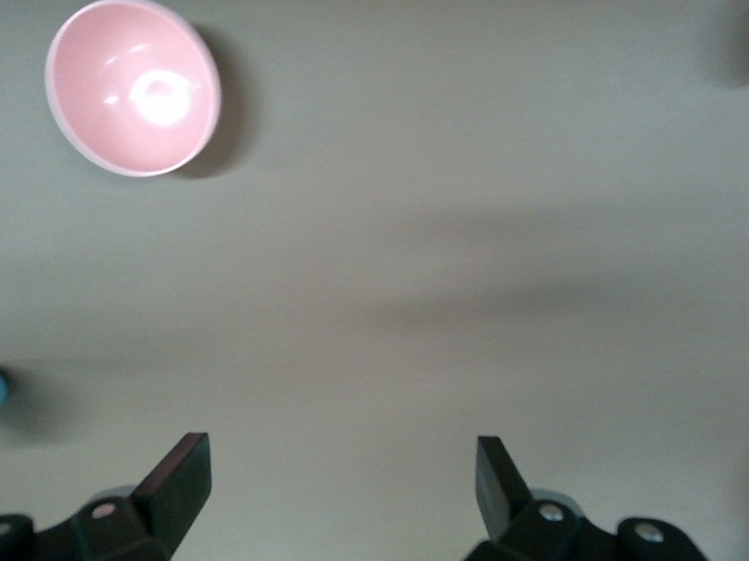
Query: how far to the pink bowl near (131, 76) from gripper tips in each direction
Answer in m.
Result: 0.209 m to the left, then 0.216 m up, then 0.270 m forward
